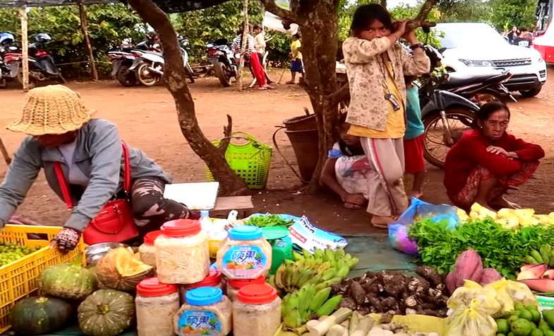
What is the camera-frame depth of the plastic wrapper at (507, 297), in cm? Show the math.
Edges: (494, 314), (537, 303)
True span across the line of sight: about 21.0 cm
Apparent span = sqrt((537 - 494)^2 + (314 - 303)^2) = 44 px
Focal length: about 580 px
Distance = focal length * true span / apparent span = 580 * 21.0 / 44 = 276.8 cm
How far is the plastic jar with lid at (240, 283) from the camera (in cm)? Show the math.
Edges: (225, 285), (266, 281)
True span across the line of sight: about 19.7 cm
Apparent span = sqrt((266 - 225)^2 + (285 - 281)^2) = 41 px
Distance = focal length * true span / apparent span = 580 * 19.7 / 41 = 278.7 cm
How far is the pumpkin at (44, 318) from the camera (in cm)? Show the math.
Edges: (9, 320), (72, 311)
True span across the line of sight: about 31.2 cm
Apparent span = sqrt((72 - 9)^2 + (320 - 311)^2) = 64 px
Distance = focal length * true span / apparent span = 580 * 31.2 / 64 = 282.8 cm
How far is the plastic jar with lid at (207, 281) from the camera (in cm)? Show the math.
Edges: (180, 291), (223, 276)
True span across the line of sight: about 22.4 cm
Apparent span = sqrt((223 - 180)^2 + (291 - 276)^2) = 46 px
Distance = focal length * true span / apparent span = 580 * 22.4 / 46 = 282.4 cm
